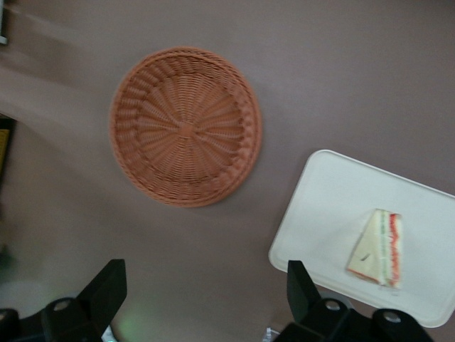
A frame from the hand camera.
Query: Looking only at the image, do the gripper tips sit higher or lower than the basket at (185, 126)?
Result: Lower.
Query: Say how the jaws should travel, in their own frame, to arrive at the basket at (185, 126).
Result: Left: 0.072 m; up: 0.082 m; forward: 0.405 m.
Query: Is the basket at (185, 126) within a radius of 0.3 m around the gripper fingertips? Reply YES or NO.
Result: NO.
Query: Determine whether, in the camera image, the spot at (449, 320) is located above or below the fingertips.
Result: Below.
